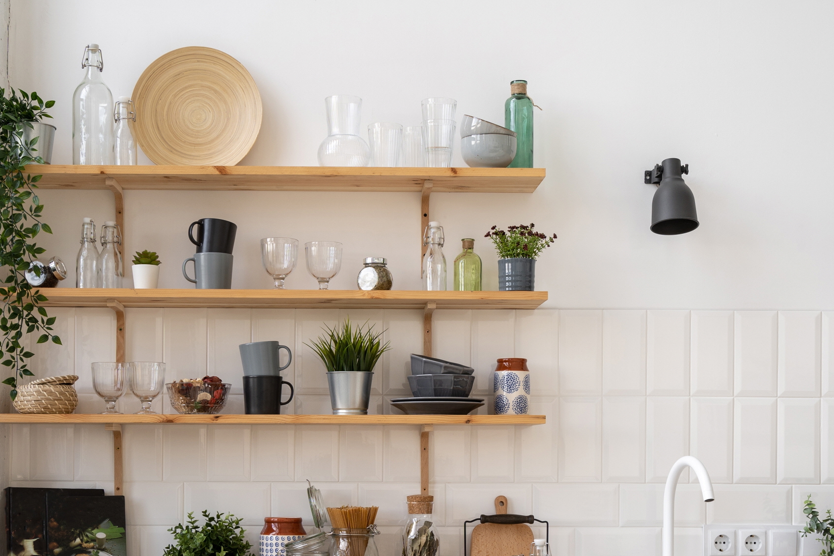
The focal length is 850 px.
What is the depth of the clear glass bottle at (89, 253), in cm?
223.2
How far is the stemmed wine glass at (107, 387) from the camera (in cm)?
217.2
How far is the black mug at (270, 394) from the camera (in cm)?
215.0
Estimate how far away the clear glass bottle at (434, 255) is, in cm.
223.0
